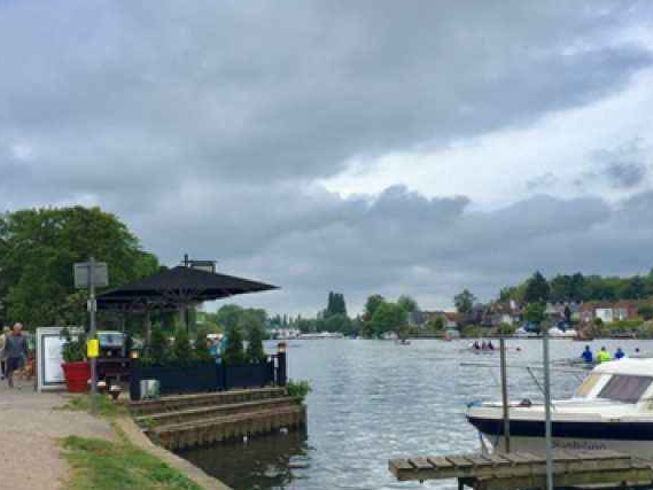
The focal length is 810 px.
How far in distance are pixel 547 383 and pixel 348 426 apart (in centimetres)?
1743

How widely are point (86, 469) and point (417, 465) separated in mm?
4481

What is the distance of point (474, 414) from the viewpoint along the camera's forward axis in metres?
13.9

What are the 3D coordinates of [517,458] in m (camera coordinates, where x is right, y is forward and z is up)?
(2.45, 10.35, -2.74)

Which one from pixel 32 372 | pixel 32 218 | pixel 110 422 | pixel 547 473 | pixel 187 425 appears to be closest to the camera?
pixel 547 473

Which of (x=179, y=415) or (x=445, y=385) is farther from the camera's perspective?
(x=445, y=385)

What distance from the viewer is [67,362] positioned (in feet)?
74.0

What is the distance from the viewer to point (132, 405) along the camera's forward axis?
1941 centimetres

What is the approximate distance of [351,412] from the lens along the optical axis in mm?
31166

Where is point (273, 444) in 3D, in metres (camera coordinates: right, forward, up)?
(-1.38, 21.17, -5.21)

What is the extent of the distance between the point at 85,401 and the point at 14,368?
6.27 m

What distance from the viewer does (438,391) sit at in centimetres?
4042

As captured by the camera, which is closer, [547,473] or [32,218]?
[547,473]

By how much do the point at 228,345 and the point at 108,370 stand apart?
11.0 feet

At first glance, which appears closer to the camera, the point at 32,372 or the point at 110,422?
the point at 110,422

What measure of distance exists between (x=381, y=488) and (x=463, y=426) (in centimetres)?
1028

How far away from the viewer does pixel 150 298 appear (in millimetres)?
25637

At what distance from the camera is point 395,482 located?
16876 mm

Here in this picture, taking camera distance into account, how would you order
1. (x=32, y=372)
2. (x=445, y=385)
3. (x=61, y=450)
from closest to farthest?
(x=61, y=450) < (x=32, y=372) < (x=445, y=385)

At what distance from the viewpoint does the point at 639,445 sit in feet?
42.4

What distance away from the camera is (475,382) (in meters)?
46.0

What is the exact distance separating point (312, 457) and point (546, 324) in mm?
11081

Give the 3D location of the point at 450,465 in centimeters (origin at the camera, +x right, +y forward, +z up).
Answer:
(153, 998, -272)
